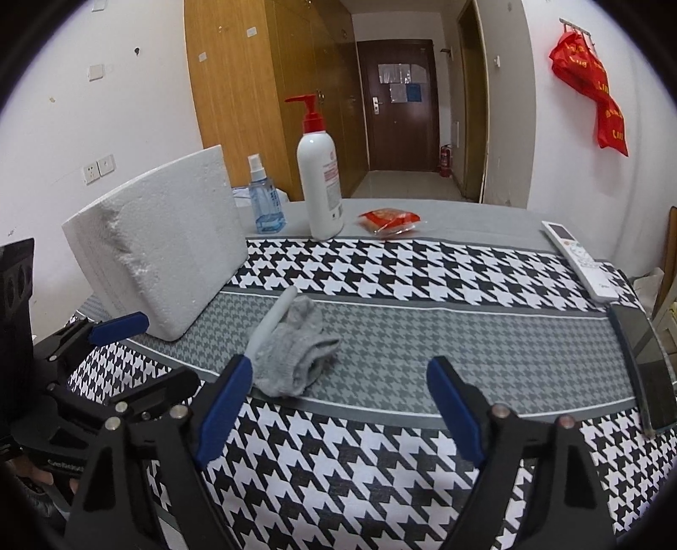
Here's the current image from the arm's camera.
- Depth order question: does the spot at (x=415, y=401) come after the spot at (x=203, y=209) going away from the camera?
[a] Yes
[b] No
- [b]
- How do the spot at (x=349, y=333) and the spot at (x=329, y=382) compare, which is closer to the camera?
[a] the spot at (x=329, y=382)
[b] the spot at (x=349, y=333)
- [a]
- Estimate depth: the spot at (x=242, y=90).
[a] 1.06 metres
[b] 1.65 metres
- [a]
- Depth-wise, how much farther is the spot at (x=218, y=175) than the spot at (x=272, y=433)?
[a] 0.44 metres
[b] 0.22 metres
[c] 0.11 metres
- [c]
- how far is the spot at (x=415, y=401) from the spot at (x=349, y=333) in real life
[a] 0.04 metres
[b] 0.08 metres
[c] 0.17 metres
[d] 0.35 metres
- [b]
